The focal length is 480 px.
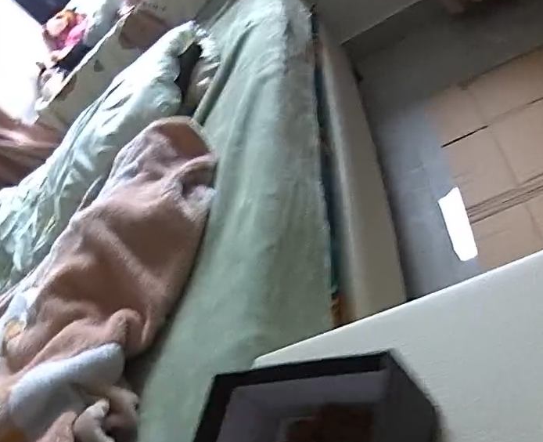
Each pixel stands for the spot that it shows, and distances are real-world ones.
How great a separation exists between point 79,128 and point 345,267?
0.667 m

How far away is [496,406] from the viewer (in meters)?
0.193

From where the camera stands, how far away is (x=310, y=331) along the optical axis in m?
0.411

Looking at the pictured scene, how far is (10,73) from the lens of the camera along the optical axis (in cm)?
196.3

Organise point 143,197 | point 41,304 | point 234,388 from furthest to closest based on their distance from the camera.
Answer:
point 143,197 → point 41,304 → point 234,388

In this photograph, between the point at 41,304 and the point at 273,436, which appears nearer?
the point at 273,436

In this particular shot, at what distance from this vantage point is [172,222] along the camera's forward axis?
477 mm

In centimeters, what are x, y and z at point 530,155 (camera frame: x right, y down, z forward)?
(52.3, -16.4, 88.4)

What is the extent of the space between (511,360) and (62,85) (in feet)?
6.480

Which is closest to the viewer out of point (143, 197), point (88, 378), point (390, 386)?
point (390, 386)

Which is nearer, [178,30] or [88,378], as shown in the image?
[88,378]

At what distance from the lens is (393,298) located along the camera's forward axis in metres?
0.662

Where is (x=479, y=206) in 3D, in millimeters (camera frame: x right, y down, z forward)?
(405, -48, 893)

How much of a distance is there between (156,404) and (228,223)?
7.93 inches

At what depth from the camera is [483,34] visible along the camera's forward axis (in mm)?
1277

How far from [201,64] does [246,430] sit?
792 millimetres

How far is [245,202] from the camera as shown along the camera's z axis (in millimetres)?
503

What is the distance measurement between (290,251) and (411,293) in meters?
0.480

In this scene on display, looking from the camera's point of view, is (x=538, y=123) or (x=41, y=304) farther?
(x=538, y=123)

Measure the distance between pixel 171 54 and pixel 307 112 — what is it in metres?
0.311

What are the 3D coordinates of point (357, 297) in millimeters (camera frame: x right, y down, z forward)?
(102, 87, 559)

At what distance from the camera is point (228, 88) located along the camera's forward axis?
2.719ft

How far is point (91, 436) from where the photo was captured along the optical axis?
30.6cm
